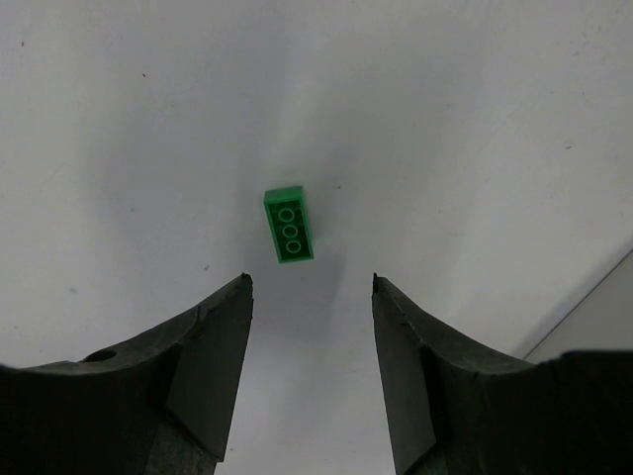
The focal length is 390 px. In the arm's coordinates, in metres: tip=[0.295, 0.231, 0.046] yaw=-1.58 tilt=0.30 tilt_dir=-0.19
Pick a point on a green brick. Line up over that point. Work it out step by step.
Green brick: pixel (284, 203)
Going straight down, the gripper lands at: (309, 242)
Offset right in the image ≈ -0.009 m
Offset up in the image ≈ 0.020 m
Image right, in the arm's axes = (cos(yaw), sin(yaw)) = (cos(-1.58), sin(-1.58)) = (-0.009, -1.000)
Image up, in the arm's axes = (-sin(yaw), cos(yaw)) = (1.000, -0.009)
Move = offset right * image right + offset up * image up = -0.009 * (-0.009, -1.000) + 0.020 * (1.000, -0.009) = (0.020, 0.009) m
Goal = tip + move = (0.295, 0.231) + (0.020, 0.009) = (0.315, 0.240) m
Distance to move = sqrt(0.020^2 + 0.009^2) = 0.022 m
Lined up already (within 0.02 m)? 0.022 >= 0.02, so no
